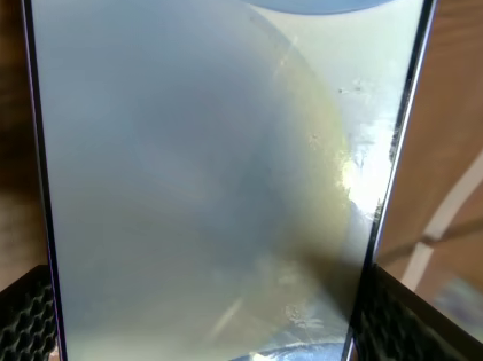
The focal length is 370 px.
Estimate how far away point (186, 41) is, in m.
0.07
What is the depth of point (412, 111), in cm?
23.5
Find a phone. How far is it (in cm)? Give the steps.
Location: (226, 59)
Edges: (38, 154), (397, 154)
Size in the image = 397 - 38 = 359 px
True size ≈ 7.7 cm
Distance = focal length · true size / size in the image = 370 · 7.7 / 359 = 7.9 cm
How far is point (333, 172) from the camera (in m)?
0.08
